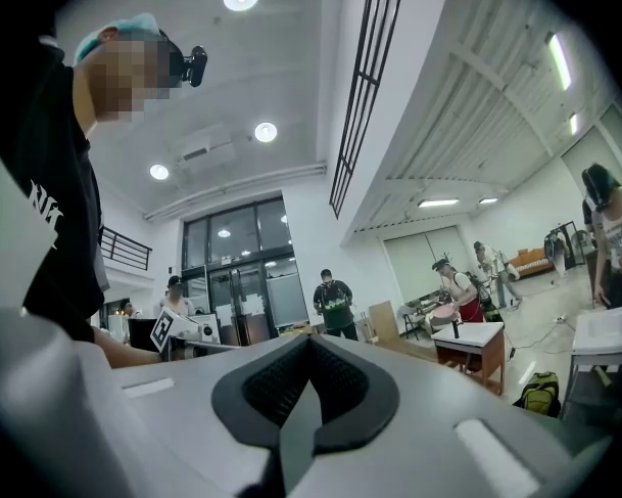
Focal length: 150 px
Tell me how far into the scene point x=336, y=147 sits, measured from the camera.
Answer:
Its depth is about 322.2 centimetres.
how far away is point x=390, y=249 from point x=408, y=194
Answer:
Approximately 178.0 centimetres.
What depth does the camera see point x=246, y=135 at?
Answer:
Its depth is about 330.8 centimetres.
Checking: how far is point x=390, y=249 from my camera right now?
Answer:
The camera is 408.8 centimetres from point x=390, y=249.
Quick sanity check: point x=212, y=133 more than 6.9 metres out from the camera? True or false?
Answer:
False.
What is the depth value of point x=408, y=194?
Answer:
About 271.0 centimetres.
